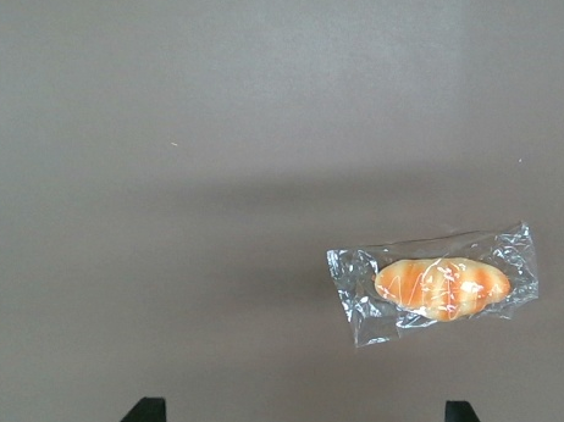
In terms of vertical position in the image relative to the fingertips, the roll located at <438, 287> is further up.
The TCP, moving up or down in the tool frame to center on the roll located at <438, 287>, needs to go 0.046 metres down.
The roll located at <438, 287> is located 0.304 metres from the end effector's fingertips.
